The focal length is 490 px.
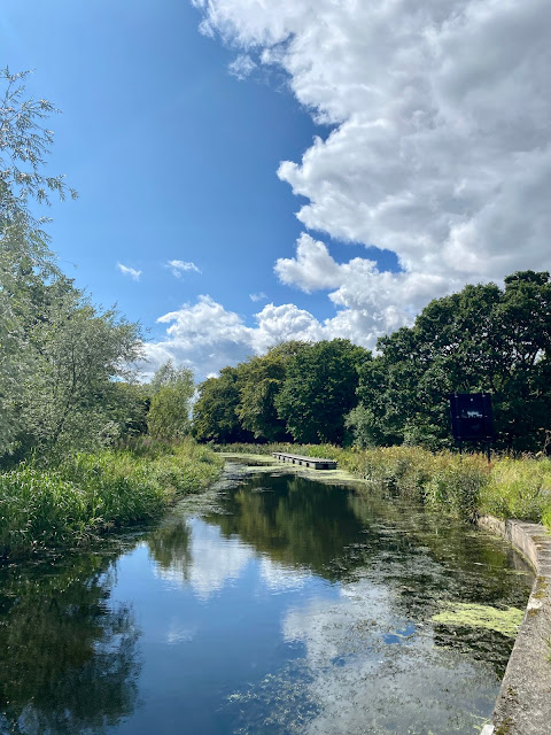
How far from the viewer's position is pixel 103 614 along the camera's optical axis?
522 cm

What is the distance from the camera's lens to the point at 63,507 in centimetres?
798

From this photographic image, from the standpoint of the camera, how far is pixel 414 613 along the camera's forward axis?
526 cm

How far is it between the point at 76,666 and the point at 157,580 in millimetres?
2608

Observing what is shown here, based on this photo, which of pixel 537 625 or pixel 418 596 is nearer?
pixel 537 625

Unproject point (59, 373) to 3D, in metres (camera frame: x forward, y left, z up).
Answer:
(10.37, 4.55, -0.13)

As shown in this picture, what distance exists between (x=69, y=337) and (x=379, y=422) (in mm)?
18613

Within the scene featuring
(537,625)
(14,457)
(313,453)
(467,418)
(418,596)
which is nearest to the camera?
(537,625)

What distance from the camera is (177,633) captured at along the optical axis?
4.80 m

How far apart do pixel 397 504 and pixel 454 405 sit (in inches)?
132

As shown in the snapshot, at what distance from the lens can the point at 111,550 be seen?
791cm

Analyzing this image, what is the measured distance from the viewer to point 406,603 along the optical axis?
5594mm

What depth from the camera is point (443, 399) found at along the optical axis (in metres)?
23.1

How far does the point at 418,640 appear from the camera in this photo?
4562 millimetres

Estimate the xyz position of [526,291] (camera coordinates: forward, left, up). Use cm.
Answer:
(2156, -1097, 334)

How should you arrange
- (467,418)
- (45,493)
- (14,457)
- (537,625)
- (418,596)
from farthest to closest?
1. (467,418)
2. (14,457)
3. (45,493)
4. (418,596)
5. (537,625)

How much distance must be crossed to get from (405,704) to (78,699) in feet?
7.54

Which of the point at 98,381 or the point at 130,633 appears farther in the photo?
the point at 98,381

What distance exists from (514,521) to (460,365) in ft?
49.8

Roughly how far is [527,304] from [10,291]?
2064 centimetres

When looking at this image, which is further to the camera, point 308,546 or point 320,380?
point 320,380

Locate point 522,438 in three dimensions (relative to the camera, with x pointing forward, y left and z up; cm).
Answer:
(2103, -1055, -301)

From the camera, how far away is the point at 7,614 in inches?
200
